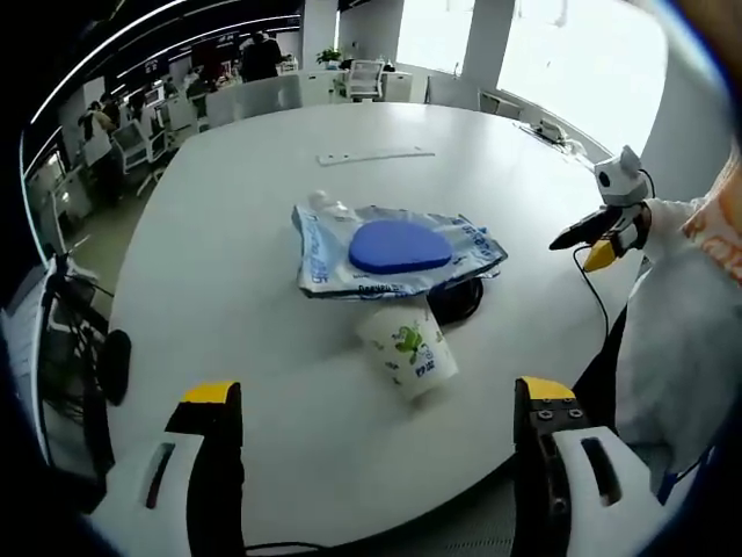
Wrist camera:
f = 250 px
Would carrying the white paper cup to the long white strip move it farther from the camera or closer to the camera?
Farther.
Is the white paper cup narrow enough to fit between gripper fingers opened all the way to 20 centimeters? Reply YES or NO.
YES.
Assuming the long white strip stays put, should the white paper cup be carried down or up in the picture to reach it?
Up.
